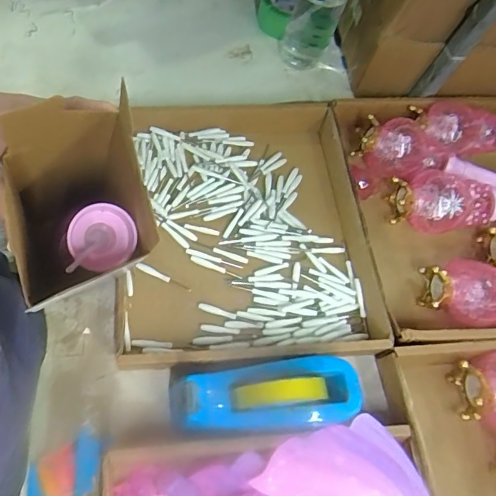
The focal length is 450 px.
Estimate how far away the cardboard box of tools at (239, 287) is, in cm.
66.3
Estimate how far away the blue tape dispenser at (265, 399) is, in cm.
51.0
